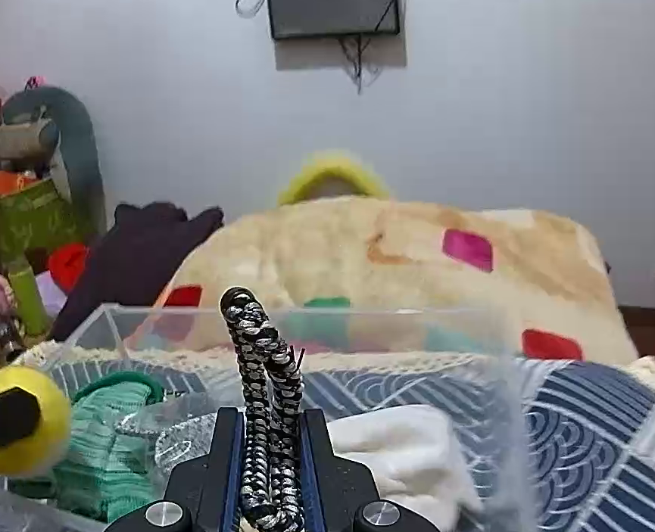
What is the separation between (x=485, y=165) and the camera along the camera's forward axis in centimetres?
143.5

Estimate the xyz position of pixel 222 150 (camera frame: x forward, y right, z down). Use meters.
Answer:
(1.565, -0.355, -0.407)

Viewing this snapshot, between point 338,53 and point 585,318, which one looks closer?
point 585,318

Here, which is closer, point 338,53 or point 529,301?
point 529,301

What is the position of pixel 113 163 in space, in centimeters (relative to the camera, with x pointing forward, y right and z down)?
(164.2, -80.6, -41.1)

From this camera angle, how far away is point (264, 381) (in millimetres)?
113

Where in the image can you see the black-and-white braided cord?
(266, 408)

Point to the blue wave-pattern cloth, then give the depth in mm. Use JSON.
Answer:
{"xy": [619, 453], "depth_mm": 197}

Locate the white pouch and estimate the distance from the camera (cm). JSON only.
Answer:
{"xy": [399, 453], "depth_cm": 16.9}

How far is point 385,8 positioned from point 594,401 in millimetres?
1292

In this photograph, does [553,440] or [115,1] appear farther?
[115,1]

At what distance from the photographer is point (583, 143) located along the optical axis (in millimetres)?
1335

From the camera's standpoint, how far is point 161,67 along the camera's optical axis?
146.4 cm

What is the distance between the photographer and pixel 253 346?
11.3 centimetres

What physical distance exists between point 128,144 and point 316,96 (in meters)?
0.724

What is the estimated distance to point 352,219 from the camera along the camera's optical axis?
30.76 inches

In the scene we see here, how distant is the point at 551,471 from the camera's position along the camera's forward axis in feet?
0.666

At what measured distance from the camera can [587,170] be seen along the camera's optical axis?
1.368 meters

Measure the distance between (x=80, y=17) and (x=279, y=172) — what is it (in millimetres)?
988

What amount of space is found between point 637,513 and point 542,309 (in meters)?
0.455
